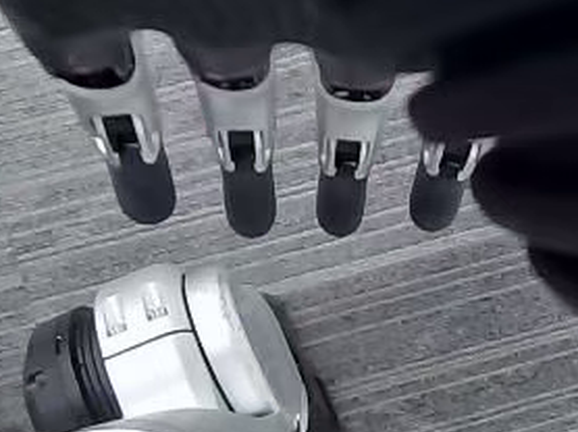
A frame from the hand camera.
Please report how much more distance separates the camera from point 273,300 than from point 331,127. Roughly is fine. Write numbers in words.
fifteen inches
Is point 537,268 in excess of 4 inches from the lens? Write 1 for yes and 0 for no.
0
Depth to point 15,140, please. Roughly is fine. Write numbers in words.
twenty-four inches
At what distance from the camera does point 32,198 appear? Roughly is fine. Write numbers in words.
twenty-four inches
Find the distance between point 273,300 and point 32,198. Roughly is fine. Write numbers in words.
nine inches
From this vantage point, how far off is point 283,295? Roughly is fine. Write numbers in words.
twenty-two inches
